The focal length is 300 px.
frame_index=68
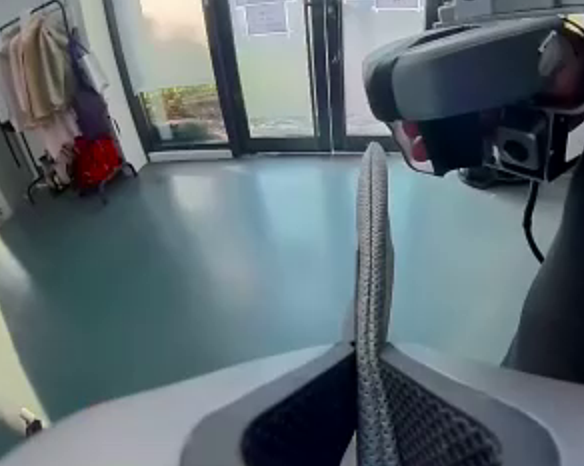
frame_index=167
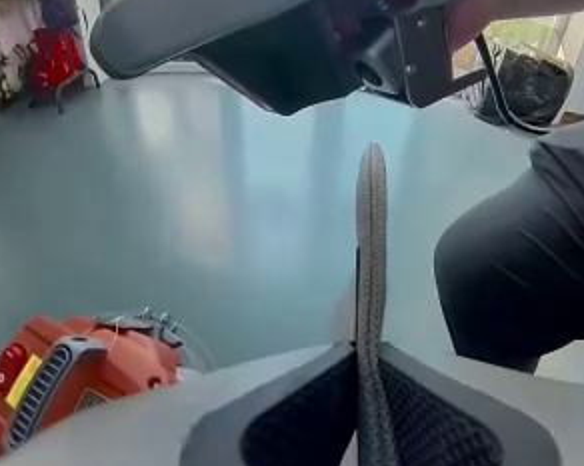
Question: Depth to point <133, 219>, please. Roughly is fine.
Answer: 3 feet.

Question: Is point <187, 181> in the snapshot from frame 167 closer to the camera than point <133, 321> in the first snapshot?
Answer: Yes.

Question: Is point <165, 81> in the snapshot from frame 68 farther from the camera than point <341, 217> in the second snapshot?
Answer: Yes.

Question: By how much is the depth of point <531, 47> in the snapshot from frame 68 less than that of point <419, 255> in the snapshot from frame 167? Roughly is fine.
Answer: 3 feet.

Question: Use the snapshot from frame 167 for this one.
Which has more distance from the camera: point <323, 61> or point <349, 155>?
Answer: Point <349, 155>.

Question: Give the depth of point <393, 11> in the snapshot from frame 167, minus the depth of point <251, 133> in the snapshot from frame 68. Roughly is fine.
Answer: -8 feet.

